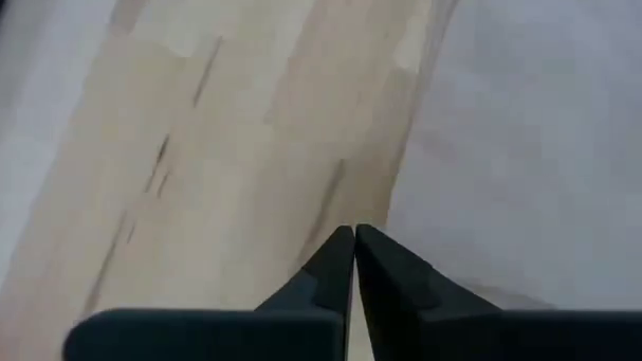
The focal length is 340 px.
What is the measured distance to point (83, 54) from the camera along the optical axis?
16.4 cm

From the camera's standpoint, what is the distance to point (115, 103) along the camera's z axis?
0.534 feet

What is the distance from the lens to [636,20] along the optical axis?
0.142m

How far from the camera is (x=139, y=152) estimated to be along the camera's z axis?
0.531ft

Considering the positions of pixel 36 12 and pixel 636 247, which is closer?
pixel 636 247

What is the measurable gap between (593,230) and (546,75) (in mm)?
69

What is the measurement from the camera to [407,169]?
15.0 cm

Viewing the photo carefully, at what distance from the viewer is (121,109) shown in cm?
16.3

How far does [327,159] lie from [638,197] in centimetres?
13.3

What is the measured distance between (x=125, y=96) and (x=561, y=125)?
0.197 metres

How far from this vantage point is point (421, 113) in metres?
0.149

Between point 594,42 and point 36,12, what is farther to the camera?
point 36,12

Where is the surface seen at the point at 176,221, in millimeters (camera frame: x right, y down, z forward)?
(-68, 19, 160)

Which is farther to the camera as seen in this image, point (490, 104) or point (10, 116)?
point (10, 116)

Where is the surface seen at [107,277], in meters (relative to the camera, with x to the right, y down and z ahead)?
(-0.103, 0.047, 0.164)

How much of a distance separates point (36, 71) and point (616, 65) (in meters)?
0.264

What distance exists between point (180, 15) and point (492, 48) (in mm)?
142

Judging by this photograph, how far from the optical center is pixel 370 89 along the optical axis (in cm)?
15.2

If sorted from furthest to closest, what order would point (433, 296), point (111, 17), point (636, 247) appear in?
point (111, 17) > point (636, 247) > point (433, 296)

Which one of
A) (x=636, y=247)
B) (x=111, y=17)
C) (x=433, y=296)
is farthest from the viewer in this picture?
(x=111, y=17)

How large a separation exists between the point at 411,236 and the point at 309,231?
45 mm

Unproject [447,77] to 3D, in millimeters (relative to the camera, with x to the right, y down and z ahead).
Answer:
(55, -45, 148)

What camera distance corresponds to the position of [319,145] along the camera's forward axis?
15.4 cm
